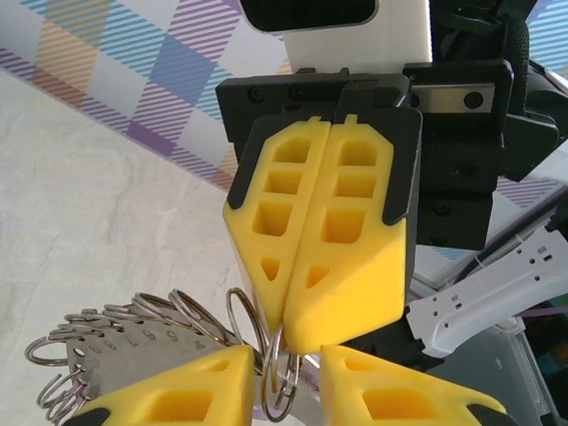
From the camera's viewpoint, the closer of the spot at 111,250 and the spot at 451,242 is the spot at 451,242.
The distance between the lens and the spot at 457,6 is 173 mm.
In the real scene, the spot at 522,82 and the spot at 111,250 are separated by 471 mm, point to point.
In this image, the depth of the spot at 496,82 is roughly 128 mm.
The straight-line distance between the spot at 496,82 and the spot at 130,388 is 135 mm.
The spot at 129,289 is at a depth of 479 mm.
Of the spot at 522,82 and the spot at 130,388, the one with the larger depth is the spot at 522,82.
